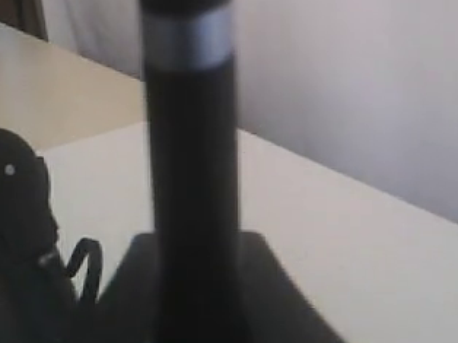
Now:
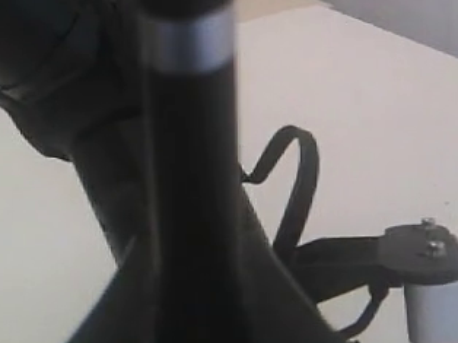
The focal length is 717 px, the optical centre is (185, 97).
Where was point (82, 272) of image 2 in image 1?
out of view
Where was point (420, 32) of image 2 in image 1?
[280, 131]
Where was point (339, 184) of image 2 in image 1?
hidden
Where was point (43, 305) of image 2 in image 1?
out of view
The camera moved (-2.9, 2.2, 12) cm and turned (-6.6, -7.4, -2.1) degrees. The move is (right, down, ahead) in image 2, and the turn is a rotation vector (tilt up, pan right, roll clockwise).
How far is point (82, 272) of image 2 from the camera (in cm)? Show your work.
Match in image 1: out of view, so can't triangulate
Estimated depth ≈ 51.8 cm
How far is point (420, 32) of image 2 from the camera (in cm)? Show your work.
Match in image 1: (280, 131)
Lens distortion: small
Corrected for the turn = (280, 131) rotated by (6.6, 7.4, 2.1) degrees = (377, 53)
Shift in x = 377 − 420 = -43 px
Pixels from centre = 377 − 185 = 192 px
Depth = (focal length × move right − pixels from centre × move ahead) / shift = (717 × (-2.9) − 192 × 12) / (-43) = (-2079.3 − 2304) / (-43) = -4383.3 / (-43) = 101.9 cm
